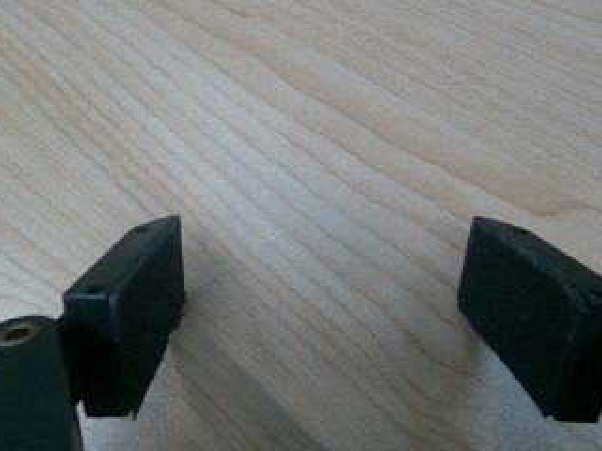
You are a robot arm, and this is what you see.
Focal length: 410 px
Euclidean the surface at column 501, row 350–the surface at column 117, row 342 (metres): 0.068
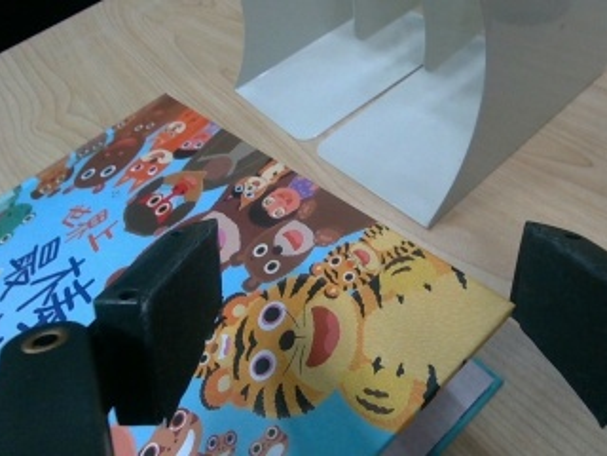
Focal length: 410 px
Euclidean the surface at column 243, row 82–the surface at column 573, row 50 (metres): 0.196
